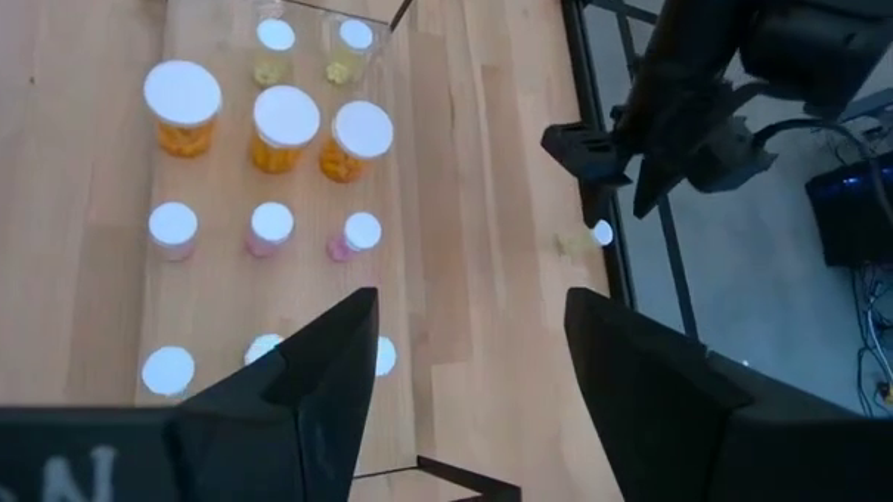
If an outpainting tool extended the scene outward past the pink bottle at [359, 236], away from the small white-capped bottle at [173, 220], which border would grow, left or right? right
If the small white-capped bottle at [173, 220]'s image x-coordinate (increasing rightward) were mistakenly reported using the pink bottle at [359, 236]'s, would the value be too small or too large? too large
